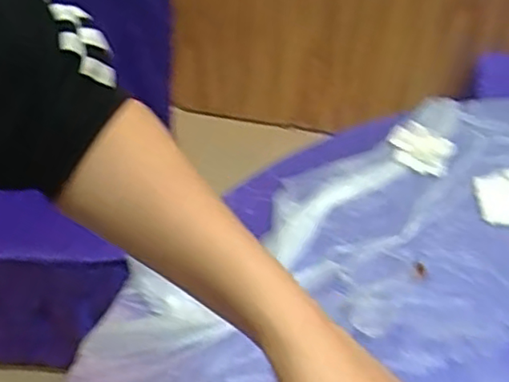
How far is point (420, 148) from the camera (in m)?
0.84
